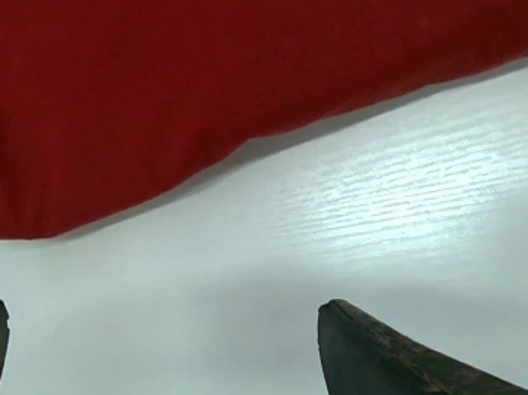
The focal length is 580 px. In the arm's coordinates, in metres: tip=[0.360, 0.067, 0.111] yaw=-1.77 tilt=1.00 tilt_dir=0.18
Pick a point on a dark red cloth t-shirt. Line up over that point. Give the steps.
Dark red cloth t-shirt: at (98, 37)
Where the gripper would land: (286, 288)
Error right in the image ≈ -0.068 m
Error up in the image ≈ 0.104 m
Image right, in the arm's axes = (cos(yaw), sin(yaw)) = (cos(-1.77), sin(-1.77)) = (-0.198, -0.980)
Image up, in the arm's axes = (-sin(yaw), cos(yaw)) = (0.980, -0.198)
Move = error right × image right + error up × image up = -0.068 × (-0.198, -0.980) + 0.104 × (0.980, -0.198) = (0.115, 0.046) m
Target = tip + move = (0.360, 0.067) + (0.115, 0.046) = (0.475, 0.113) m
Distance to move = √(0.115² + 0.046²) = 0.124 m
Lined up before moving (within 0.02 m)? 0.124 ≥ 0.02, so no
